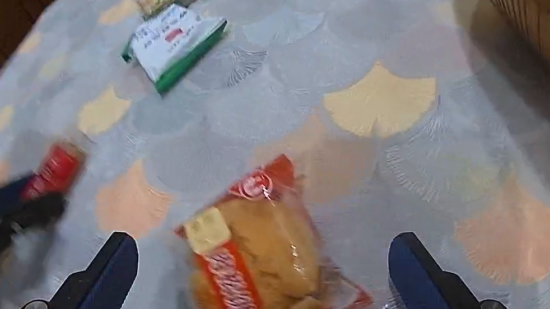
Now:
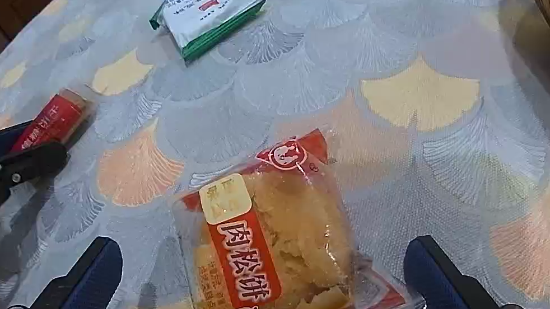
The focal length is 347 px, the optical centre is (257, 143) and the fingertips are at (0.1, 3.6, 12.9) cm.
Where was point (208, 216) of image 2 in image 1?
[194, 247]
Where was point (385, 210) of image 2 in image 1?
[355, 217]
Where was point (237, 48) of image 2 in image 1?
[206, 74]
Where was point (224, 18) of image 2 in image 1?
[190, 47]
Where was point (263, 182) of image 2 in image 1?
[238, 211]
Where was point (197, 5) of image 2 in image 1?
[163, 36]
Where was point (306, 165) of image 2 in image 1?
[272, 193]
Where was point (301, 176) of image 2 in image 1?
[268, 203]
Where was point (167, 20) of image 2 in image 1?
[137, 55]
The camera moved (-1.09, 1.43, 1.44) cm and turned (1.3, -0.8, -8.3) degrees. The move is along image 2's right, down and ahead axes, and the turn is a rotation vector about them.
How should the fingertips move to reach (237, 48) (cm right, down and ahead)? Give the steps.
Same point in image 1: (206, 74)
Lens distortion: small
Corrected for the turn = (206, 74) rotated by (-1.3, 0.8, 8.3) degrees = (221, 76)
Shift in y = 76 - 48 = 28 px
Pixels from centre = 76 - 143 = -67 px
Depth = (focal length * move down - pixels from centre * move ahead) / shift = (347 * 1.43 - (-67) * 1.44) / 28 = (496.21 - (-96.48)) / 28 = 592.69 / 28 = 21.2 cm
Right of the camera ~ -1.3 cm
Down from the camera ~ -6.0 cm
Offset = (right, down, depth) - fingertips = (-1.3, -6.0, 21.2) - (0.1, 3.6, 12.9) = (-1.4, -9.6, 8.3) cm
Between the fingers? no
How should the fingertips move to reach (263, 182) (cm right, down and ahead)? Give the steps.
Same point in image 1: (238, 211)
Lens distortion: small
Corrected for the turn = (238, 211) rotated by (-1.3, 0.8, 8.3) degrees = (233, 216)
Shift in y = 216 - 182 = 34 px
Pixels from centre = 216 - 143 = 73 px
Depth = (focal length * move down - pixels from centre * move ahead) / shift = (347 * 1.43 - 73 * 1.44) / 34 = (496.21 - 105.12) / 34 = 391.09 / 34 = 11.5 cm
Right of the camera = (x - centre x) * depth / focal length = (263 - 257) * 11.5 / 347 = 0.2 cm
Down from the camera = (y - centre y) * depth / focal length = (182 - 143) * 11.5 / 347 = 1.3 cm
Offset = (right, down, depth) - fingertips = (0.2, 1.3, 11.5) - (0.1, 3.6, 12.9) = (0.1, -2.3, -1.4) cm
Between the fingers? no
